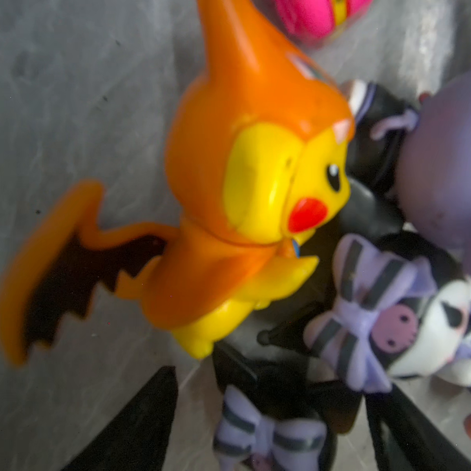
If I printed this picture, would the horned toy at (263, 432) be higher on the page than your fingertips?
no
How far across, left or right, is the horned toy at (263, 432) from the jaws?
left 0.3 centimeters
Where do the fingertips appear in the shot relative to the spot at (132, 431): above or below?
above
